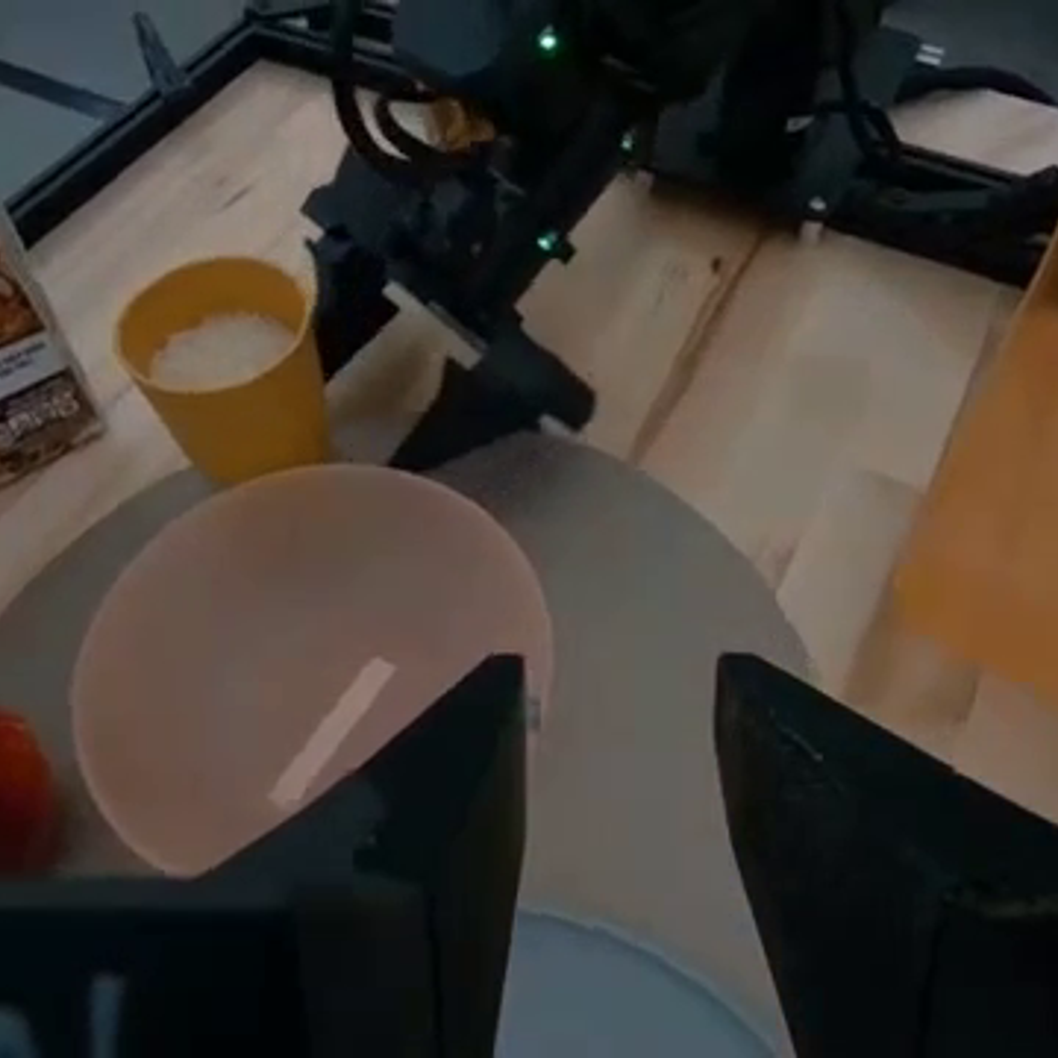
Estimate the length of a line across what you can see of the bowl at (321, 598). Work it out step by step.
Actual span ≈ 17.2 cm
Edges: (74, 745), (515, 544)
Span in the image = √((515 - 74)² + (745 - 544)²) = 485 px
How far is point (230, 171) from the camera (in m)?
0.607
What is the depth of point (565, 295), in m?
0.542
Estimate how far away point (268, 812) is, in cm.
37.5
